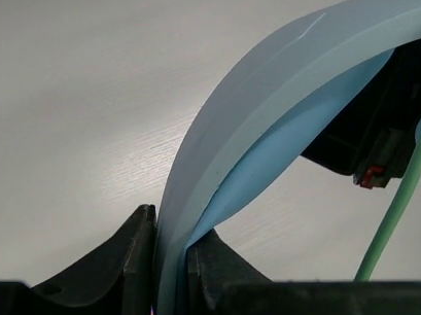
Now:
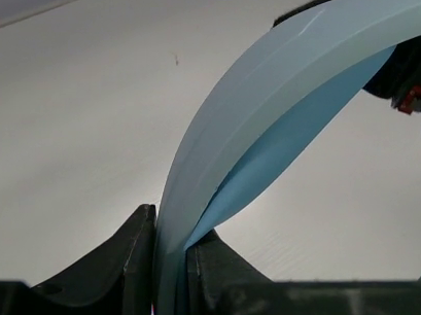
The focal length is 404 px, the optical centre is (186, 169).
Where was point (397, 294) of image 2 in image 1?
on the gripper
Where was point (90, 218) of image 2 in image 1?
[90, 151]
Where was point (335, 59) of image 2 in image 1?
moved
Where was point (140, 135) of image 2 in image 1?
[154, 69]
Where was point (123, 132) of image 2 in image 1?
[136, 63]
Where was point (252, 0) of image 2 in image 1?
out of view
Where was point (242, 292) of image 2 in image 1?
on the gripper
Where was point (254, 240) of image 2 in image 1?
[257, 198]
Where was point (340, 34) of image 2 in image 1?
moved
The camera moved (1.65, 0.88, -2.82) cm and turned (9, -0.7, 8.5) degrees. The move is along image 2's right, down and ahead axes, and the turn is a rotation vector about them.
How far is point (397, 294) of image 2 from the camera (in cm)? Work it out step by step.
In image 1: it moves with the camera, so can't triangulate
Estimated depth ≈ 3.2 cm
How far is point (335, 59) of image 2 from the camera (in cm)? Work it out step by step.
In image 1: it moved, so can't triangulate
Estimated depth ≈ 9.1 cm
